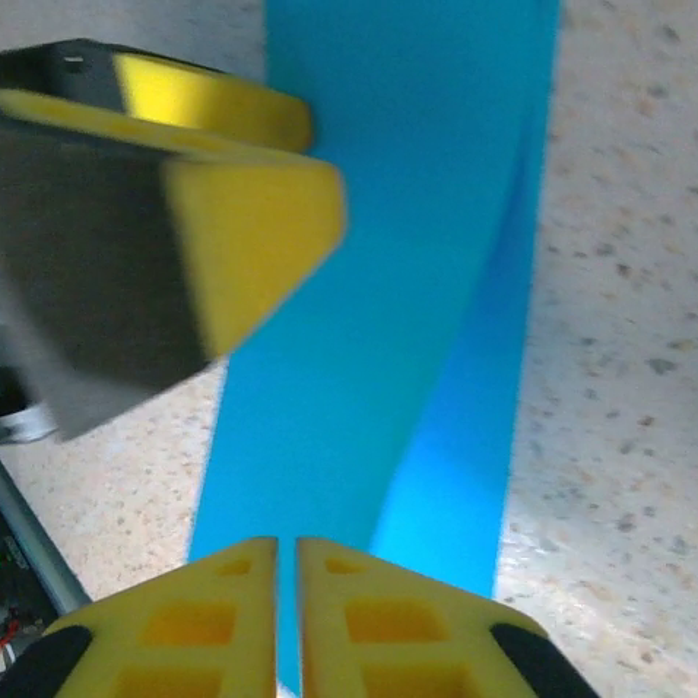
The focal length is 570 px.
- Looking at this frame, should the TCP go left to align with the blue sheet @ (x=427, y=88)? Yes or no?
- no
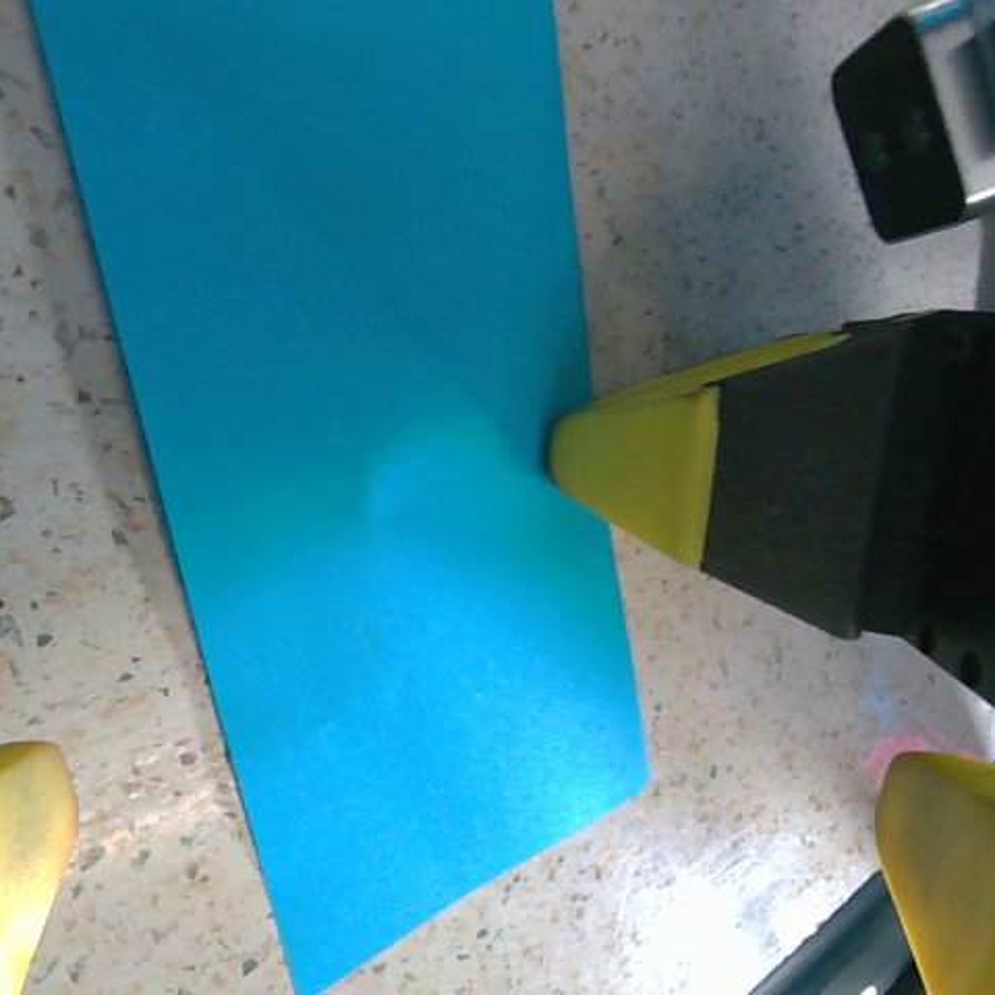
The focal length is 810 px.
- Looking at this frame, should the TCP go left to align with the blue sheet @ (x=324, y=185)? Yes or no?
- yes
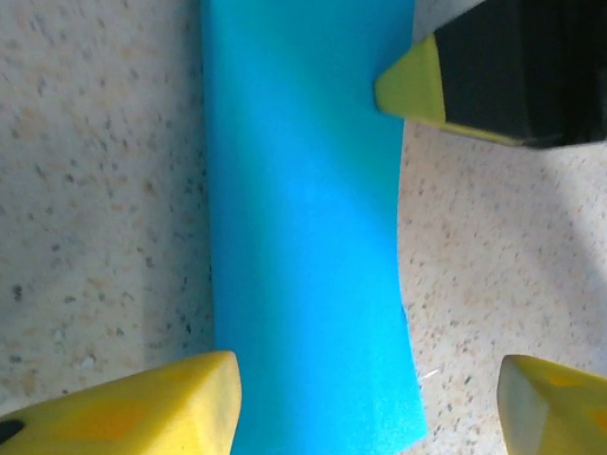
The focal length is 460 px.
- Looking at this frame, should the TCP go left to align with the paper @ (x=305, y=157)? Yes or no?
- yes
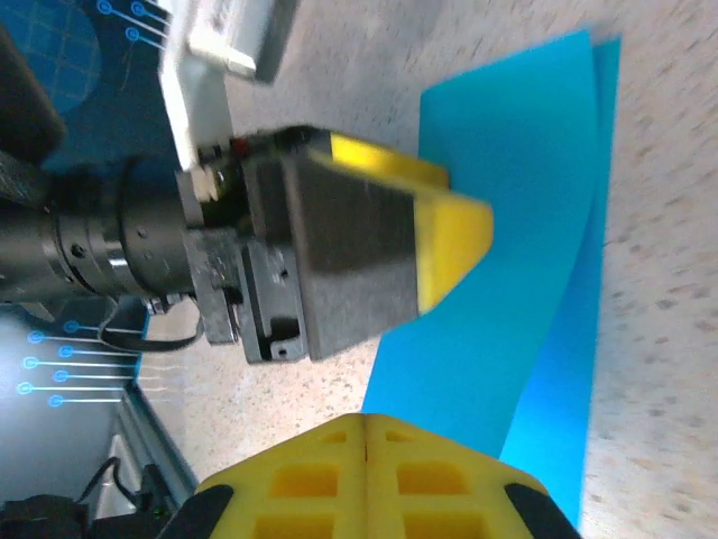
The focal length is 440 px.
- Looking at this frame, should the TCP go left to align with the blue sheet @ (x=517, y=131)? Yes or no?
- no
